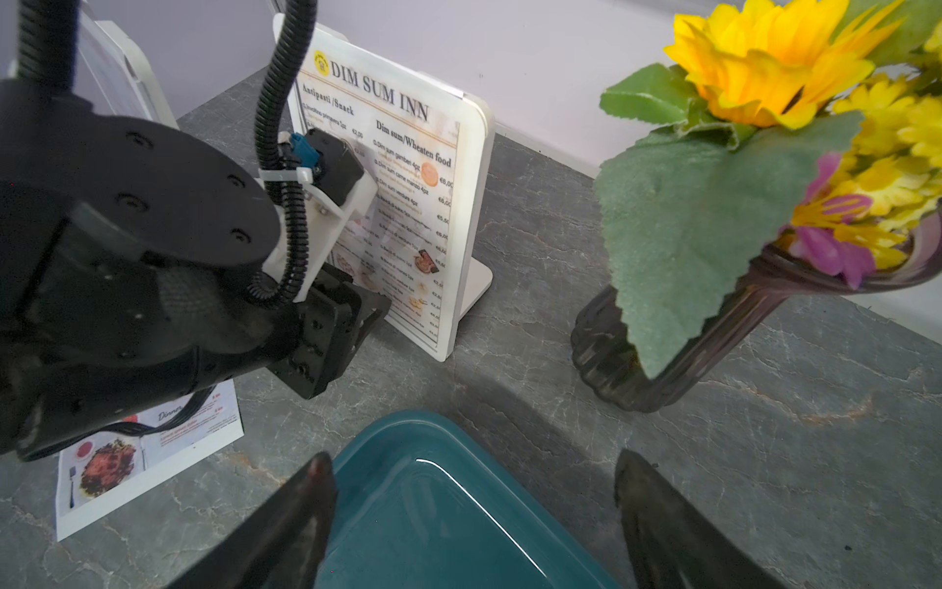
The Special Menu holder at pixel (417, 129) closer than 7 centimeters to the fingertips? (Y/N)
N
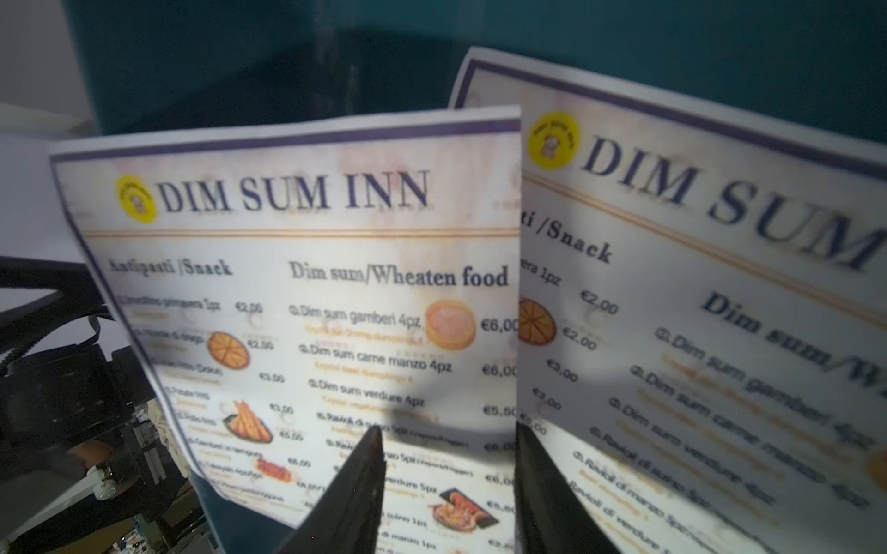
The DIM SUM INN menu at pixel (303, 258) closer than 4 centimeters to the fingertips? (Y/N)
N
